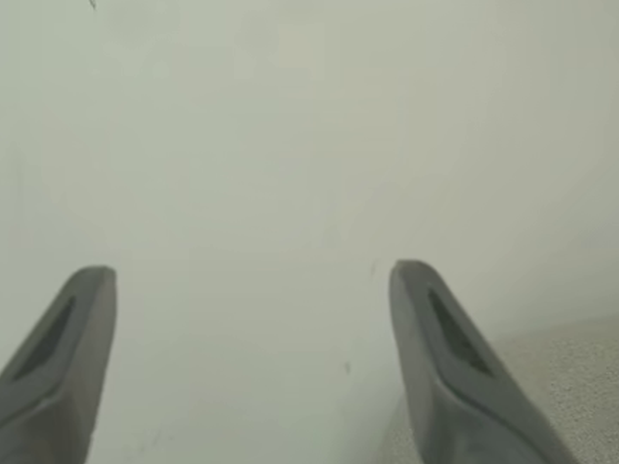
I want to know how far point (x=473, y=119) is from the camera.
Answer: 52.8 centimetres.
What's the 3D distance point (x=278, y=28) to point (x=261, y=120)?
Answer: 6.7 centimetres.
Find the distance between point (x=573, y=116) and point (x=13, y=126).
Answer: 41.8 centimetres.
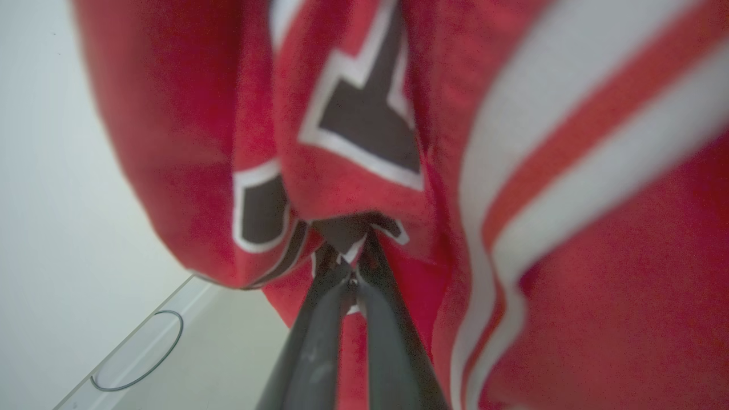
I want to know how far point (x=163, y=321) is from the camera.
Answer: 75.3 centimetres.
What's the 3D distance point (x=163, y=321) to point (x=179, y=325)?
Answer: 6.3 centimetres.
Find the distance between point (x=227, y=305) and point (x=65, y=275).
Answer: 35.5 centimetres.
